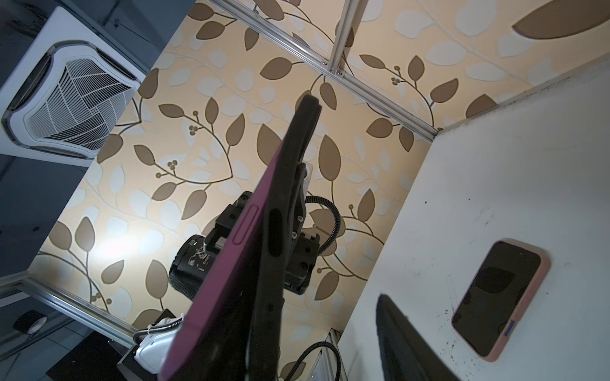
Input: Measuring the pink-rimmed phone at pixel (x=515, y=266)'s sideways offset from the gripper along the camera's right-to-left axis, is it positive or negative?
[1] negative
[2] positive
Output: 1
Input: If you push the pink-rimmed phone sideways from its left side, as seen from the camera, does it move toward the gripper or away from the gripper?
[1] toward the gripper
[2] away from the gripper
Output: 2
